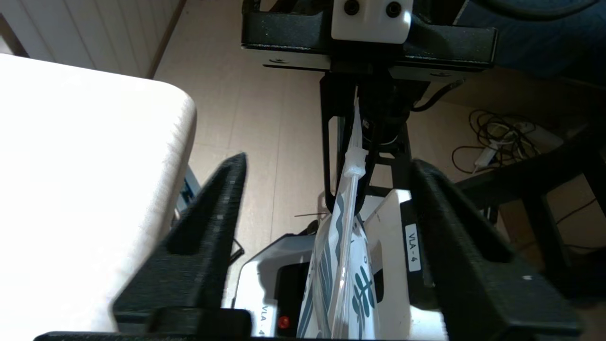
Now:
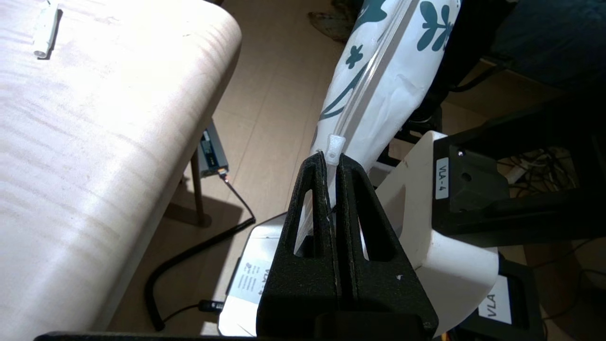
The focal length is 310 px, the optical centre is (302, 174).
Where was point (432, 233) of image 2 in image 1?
[410, 309]
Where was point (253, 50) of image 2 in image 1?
[213, 75]
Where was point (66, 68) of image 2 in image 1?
[14, 194]
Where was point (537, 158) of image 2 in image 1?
[504, 136]
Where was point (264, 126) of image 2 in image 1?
[237, 152]
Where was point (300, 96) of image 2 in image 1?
[268, 114]
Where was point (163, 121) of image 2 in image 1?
[128, 229]
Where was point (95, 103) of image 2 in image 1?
[53, 228]
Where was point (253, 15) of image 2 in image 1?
[207, 39]
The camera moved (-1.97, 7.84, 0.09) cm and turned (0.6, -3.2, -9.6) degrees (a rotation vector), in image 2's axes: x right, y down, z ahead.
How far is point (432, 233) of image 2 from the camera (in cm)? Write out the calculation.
Same point in image 1: (410, 309)
Lens distortion: small
With the camera's turn undone = (410, 309) rotated by (-0.6, 3.2, 9.6) degrees = (405, 334)
Disparity in y = 334 − 233 = 101 px
Pixels from centre = 334 − 174 = 160 px
Depth = (focal length × move down − pixels from centre × move ahead) / disparity = (310 × 7.84 − 160 × 0.09) / 101 = (2430.4 − 14.4) / 101 = 2416 / 101 = 23.9 cm
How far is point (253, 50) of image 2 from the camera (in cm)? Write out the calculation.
Same point in image 1: (213, 75)
Lens distortion: small
With the camera's turn undone = (213, 75) rotated by (-0.6, 3.2, 9.6) degrees = (249, 68)
Disparity in y = 68 − 50 = 18 px
Pixels from centre = 68 − 174 = -106 px
Depth = (focal length × move down − pixels from centre × move ahead) / disparity = (310 × 7.84 − (-106) × 0.09) / 18 = (2430.4 − (-9.54)) / 18 = 2439.94 / 18 = 135.6 cm
